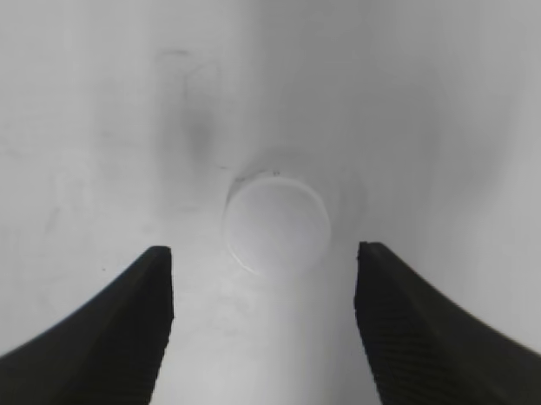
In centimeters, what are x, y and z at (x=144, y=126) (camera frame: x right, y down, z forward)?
(-4.4, -2.7, 15.0)

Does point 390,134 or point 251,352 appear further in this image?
point 251,352

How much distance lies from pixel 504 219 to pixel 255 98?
3.95 inches

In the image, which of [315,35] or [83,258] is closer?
[315,35]

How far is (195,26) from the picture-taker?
13.8 centimetres

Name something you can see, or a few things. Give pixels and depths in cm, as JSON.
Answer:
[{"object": "slick cap", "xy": [277, 225], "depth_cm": 16.0}]

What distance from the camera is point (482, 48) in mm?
138

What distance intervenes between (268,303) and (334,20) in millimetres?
107

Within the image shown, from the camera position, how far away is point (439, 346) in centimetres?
7.3

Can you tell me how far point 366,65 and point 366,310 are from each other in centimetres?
8.0

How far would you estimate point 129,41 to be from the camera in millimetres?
140

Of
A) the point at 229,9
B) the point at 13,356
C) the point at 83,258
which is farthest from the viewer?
the point at 83,258

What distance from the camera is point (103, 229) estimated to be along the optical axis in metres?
0.163

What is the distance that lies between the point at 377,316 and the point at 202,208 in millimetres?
79

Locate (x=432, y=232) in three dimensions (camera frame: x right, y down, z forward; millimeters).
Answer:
(60, 11, 159)

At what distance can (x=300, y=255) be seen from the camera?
163mm

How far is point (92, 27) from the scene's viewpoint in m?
0.139

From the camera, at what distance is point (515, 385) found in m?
0.061
